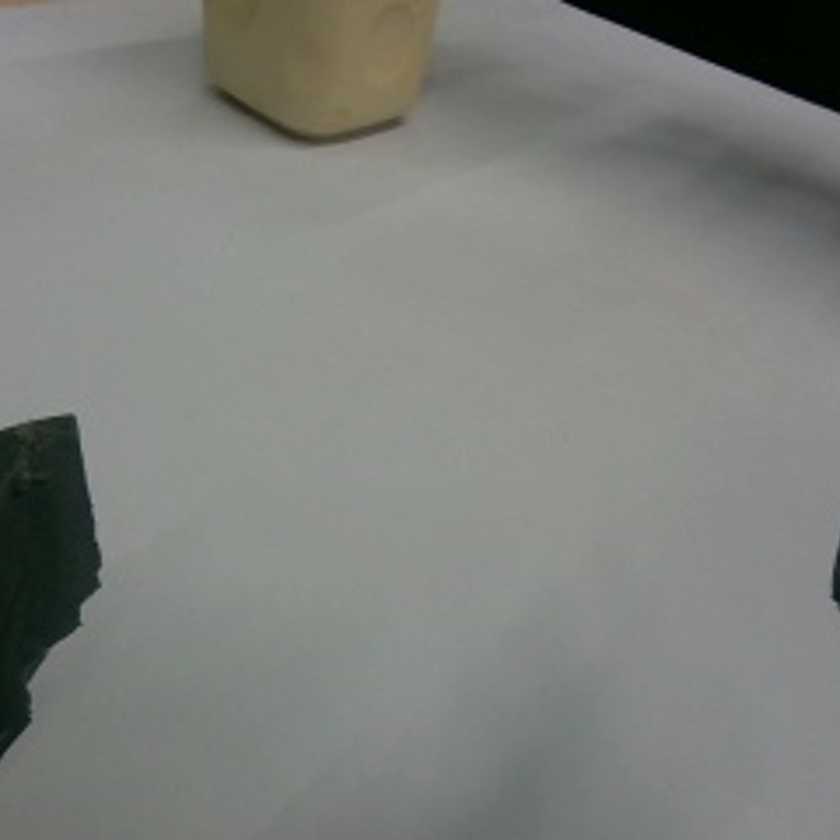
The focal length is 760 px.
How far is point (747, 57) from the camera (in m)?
0.606
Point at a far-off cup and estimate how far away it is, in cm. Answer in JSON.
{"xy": [323, 61], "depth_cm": 30.4}
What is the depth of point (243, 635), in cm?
15.9
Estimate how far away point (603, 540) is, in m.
0.197
